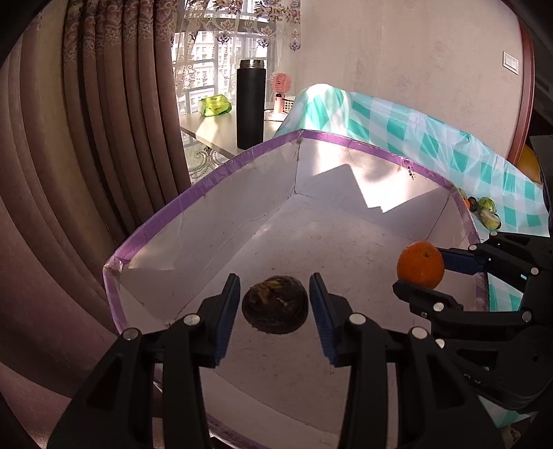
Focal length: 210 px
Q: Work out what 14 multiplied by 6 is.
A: 14 multiplied by 6 is 84.
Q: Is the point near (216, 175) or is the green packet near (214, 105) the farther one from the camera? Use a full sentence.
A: Depth comparison of the point near (216, 175) and the green packet near (214, 105): the farther is the green packet.
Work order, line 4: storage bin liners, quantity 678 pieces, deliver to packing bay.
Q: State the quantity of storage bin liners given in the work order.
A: The work order lists 678 pieces.
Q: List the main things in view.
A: Robotic grippers, bin, dark round fruit, orange fruit, black flask, green packet, curtains, checkered cloth
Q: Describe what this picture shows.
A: A black robotic gripper reaches over a large open bin with a purple rim, near a dark round fruit, while another robotic gripper holds an orange fruit on the right.
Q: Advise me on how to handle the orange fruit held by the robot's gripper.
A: Grip it gently and evenly so that its skin isn't bruised or pierced.
